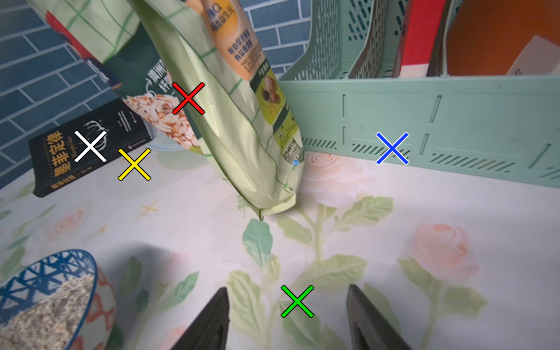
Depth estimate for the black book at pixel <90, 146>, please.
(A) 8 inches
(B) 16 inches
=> B
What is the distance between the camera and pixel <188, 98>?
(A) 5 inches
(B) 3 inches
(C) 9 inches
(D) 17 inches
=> A
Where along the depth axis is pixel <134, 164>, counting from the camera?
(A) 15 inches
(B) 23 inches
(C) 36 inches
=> A
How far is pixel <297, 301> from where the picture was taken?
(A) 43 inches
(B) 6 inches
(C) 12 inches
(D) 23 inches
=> B
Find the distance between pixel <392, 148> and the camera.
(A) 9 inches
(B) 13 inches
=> A
